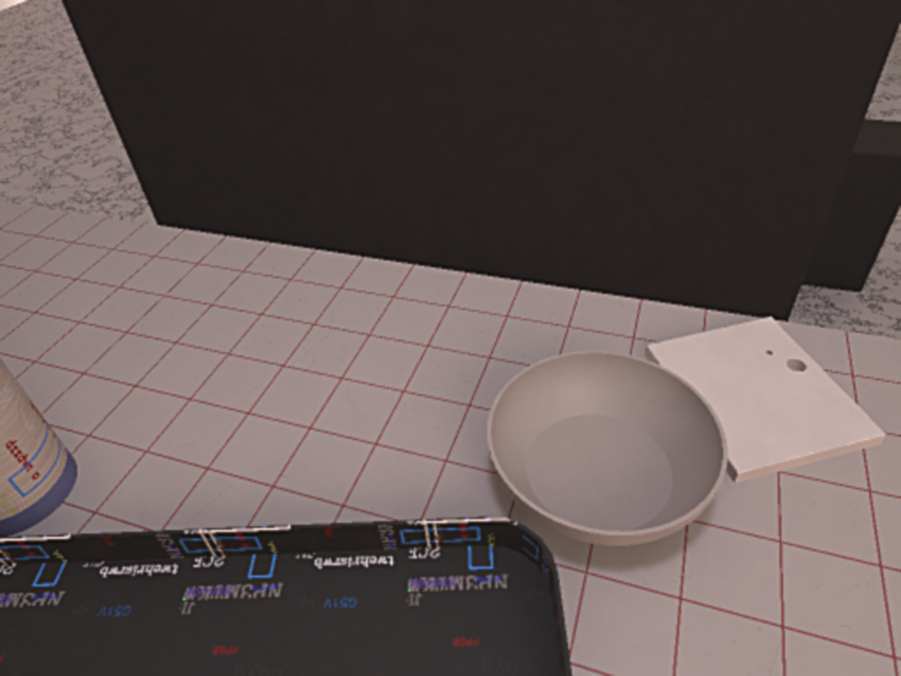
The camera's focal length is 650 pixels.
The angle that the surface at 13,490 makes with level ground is 90 degrees.
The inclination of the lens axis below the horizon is 42 degrees.
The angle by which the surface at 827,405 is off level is 0 degrees.
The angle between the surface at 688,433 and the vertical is 35 degrees.
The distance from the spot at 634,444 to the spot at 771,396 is 9 centimeters.
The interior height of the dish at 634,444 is 3 centimeters.
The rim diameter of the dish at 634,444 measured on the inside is 12 centimeters.
